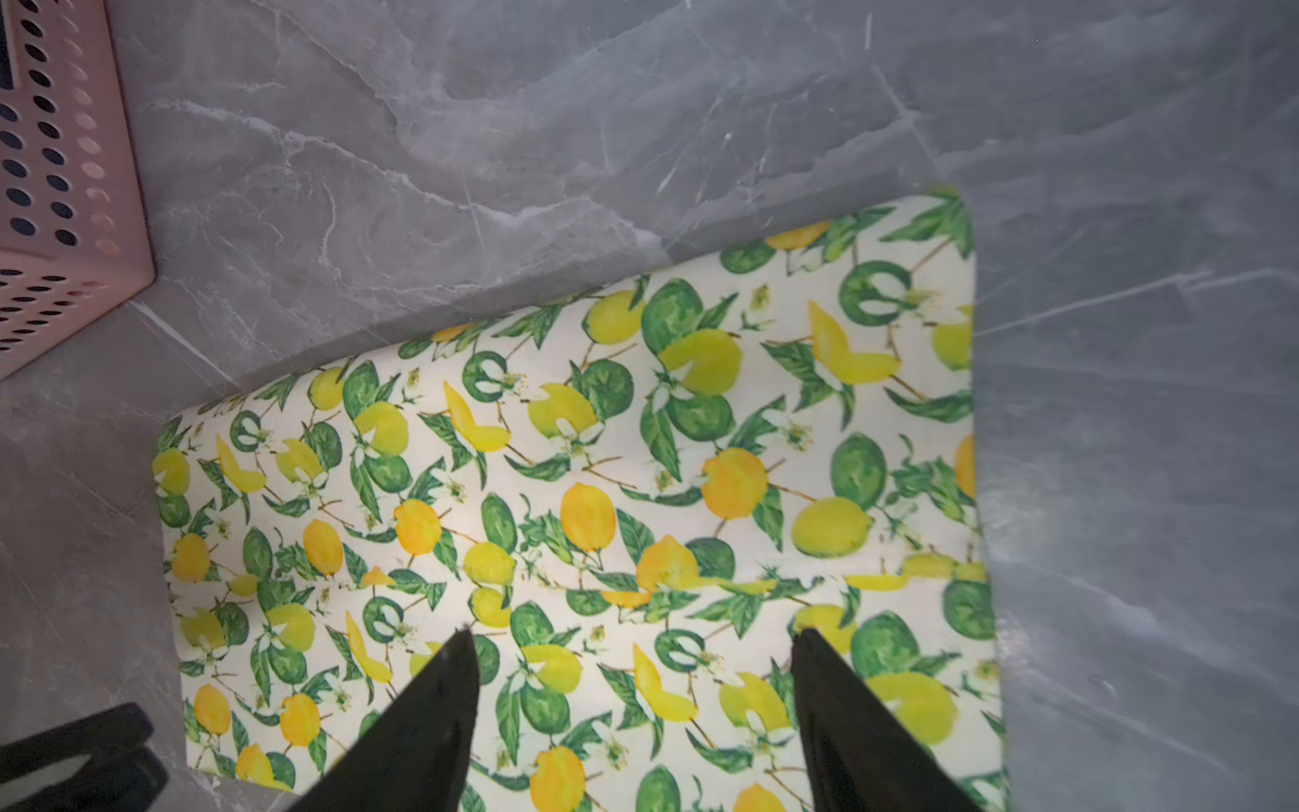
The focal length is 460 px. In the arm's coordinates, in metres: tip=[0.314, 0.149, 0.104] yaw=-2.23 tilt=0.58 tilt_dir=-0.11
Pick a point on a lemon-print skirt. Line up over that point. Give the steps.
Lemon-print skirt: pixel (656, 471)
Going straight down, the gripper lands at: (694, 545)
Error right in the image ≈ -0.013 m
Error up in the image ≈ 0.025 m
Image right, in the arm's axes = (cos(yaw), sin(yaw)) = (cos(-2.23), sin(-2.23)) = (-0.612, -0.790)
Image up, in the arm's axes = (-sin(yaw), cos(yaw)) = (0.790, -0.612)
Move = error right × image right + error up × image up = -0.013 × (-0.612, -0.790) + 0.025 × (0.790, -0.612) = (0.028, -0.005) m
Target = tip + move = (0.314, 0.149) + (0.028, -0.005) = (0.342, 0.144) m
Length of the move = √(0.028² + (-0.005)²) = 0.028 m
Lined up already (within 0.02 m)? 0.028 ≥ 0.02, so no
